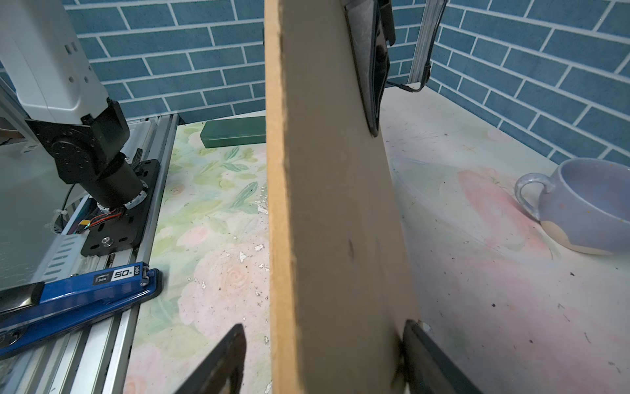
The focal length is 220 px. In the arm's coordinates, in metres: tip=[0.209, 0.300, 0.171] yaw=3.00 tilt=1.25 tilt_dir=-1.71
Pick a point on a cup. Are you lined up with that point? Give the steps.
Cup: at (582, 211)
Going straight down, the gripper lands at: (319, 393)
Error right in the image ≈ 0.305 m
Error up in the image ≈ 0.144 m
Image right, in the arm's axes = (cos(yaw), sin(yaw)) = (cos(3.00), sin(3.00)) = (-0.990, 0.141)
Image up, in the arm's axes = (-sin(yaw), cos(yaw)) = (-0.141, -0.990)
Move = error right · image right + error up · image up = 0.305 · (-0.990, 0.141) + 0.144 · (-0.141, -0.990) = (-0.322, -0.100) m
New position = tip + move = (0.209, 0.300) + (-0.322, -0.100) = (-0.113, 0.200) m
Length of the move = √((-0.322)² + (-0.100)²) = 0.337 m
Lined up (within 0.02 m)? 0.337 ≥ 0.02, so no
